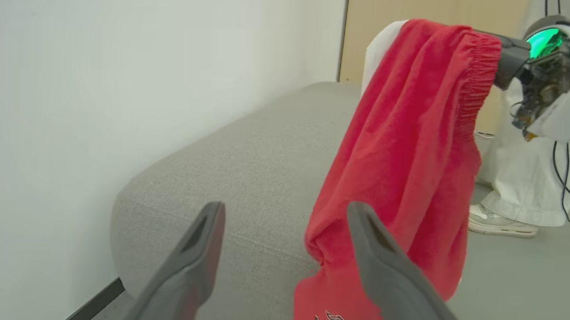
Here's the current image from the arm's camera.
I'm trying to tell which is farther from the camera, the spot at pixel (317,286) or the spot at pixel (418,228).
Answer:
It's the spot at pixel (317,286).
camera distance: the red shorts @ (394,156) less than the spot at pixel (105,294)? (Y/N)
Answer:
Y
